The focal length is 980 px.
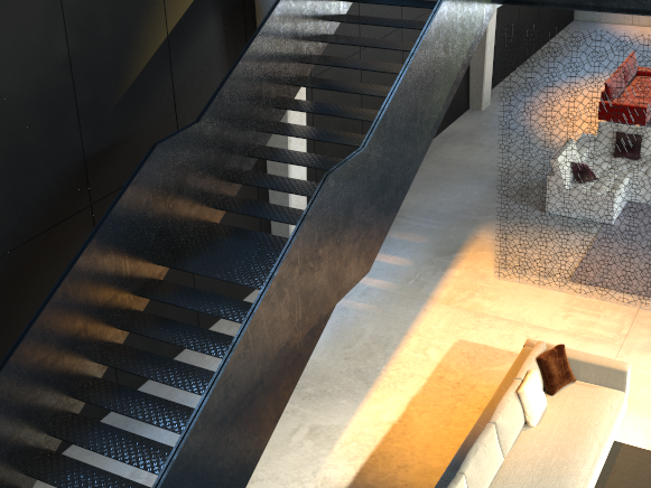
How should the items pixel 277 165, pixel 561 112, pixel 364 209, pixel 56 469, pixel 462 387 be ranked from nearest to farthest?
pixel 56 469 → pixel 364 209 → pixel 462 387 → pixel 277 165 → pixel 561 112

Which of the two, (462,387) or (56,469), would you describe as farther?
(462,387)

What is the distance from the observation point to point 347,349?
1108 centimetres

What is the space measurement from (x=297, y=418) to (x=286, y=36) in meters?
3.91

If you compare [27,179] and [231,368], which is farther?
[27,179]

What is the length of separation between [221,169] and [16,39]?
236 centimetres

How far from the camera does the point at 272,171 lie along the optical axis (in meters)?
12.0

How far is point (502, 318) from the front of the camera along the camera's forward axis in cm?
1152

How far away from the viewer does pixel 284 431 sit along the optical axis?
9.86 m

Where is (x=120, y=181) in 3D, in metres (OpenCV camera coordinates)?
(-2.01, -0.61, 9.65)

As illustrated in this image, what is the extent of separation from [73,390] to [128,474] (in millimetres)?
1476

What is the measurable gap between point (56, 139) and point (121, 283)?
1438mm

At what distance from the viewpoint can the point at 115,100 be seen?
9344mm

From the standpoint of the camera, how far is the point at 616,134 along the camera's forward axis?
14.5 meters

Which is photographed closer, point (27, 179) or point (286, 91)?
point (27, 179)

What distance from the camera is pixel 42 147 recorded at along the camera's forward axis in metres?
8.62

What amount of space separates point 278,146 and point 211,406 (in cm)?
541

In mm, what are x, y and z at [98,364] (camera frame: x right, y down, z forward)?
(-1933, 1014, 8505)

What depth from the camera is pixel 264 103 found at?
396 inches

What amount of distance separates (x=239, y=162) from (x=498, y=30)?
1028 cm

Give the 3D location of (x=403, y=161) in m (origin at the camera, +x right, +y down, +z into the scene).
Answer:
(0.73, -0.77, 9.10)

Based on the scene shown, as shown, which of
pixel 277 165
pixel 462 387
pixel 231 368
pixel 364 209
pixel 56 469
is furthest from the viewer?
pixel 277 165

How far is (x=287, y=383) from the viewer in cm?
786
